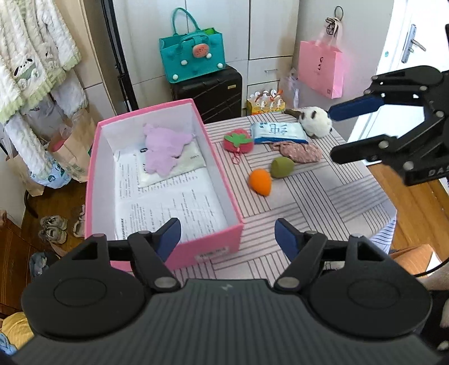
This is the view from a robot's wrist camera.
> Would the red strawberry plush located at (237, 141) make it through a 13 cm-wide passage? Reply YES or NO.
YES
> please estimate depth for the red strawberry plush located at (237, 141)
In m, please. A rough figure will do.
around 0.42 m
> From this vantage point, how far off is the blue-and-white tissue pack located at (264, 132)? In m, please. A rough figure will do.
around 0.45 m
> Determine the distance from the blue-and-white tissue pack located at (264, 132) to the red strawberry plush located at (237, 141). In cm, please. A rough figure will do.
around 7 cm
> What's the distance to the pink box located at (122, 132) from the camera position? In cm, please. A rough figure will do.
around 38 cm
